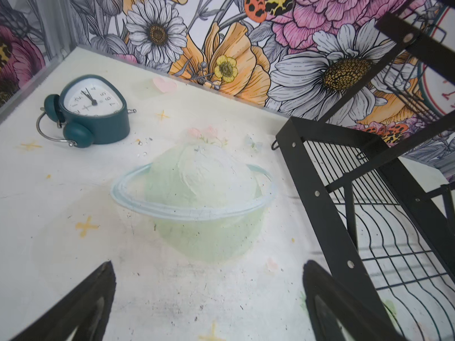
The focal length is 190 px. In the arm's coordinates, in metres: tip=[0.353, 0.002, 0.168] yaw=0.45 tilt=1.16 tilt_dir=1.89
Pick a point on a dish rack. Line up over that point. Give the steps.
Dish rack: pixel (399, 257)
Where the gripper would land: (166, 304)
Offset right in the image ≈ 0.406 m
Offset up in the image ≈ 0.071 m
Image right, in the arm's axes = (cos(yaw), sin(yaw)) = (cos(0.45), sin(0.45)) = (0.900, 0.435)
Image up, in the arm's axes = (-sin(yaw), cos(yaw)) = (-0.435, 0.900)
Move = offset right * image right + offset up * image up = 0.406 * (0.900, 0.435) + 0.071 * (-0.435, 0.900) = (0.335, 0.241) m
New position = tip + move = (0.353, 0.002) + (0.335, 0.241) = (0.688, 0.243) m
Length of the move = sqrt(0.335^2 + 0.241^2) = 0.413 m
Lined up before moving (within 0.02 m)? 0.413 >= 0.02, so no
